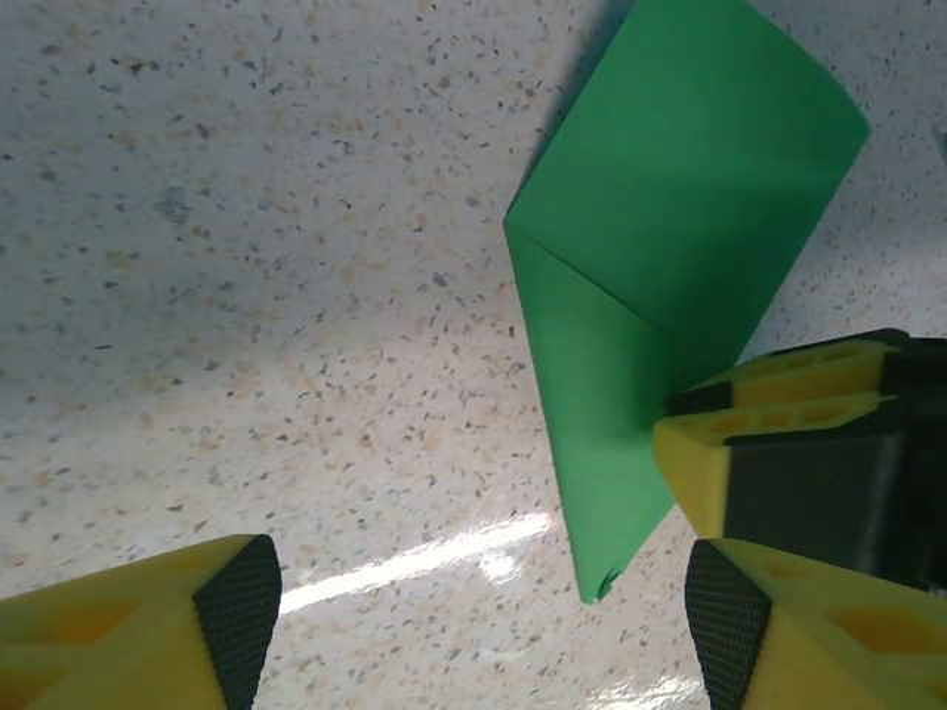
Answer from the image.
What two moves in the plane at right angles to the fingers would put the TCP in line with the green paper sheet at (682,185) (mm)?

Right: 71 millimetres, then up: 33 millimetres

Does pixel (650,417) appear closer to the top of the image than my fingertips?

Yes

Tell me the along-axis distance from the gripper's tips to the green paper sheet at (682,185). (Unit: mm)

144 millimetres

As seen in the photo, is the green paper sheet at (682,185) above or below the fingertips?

Above

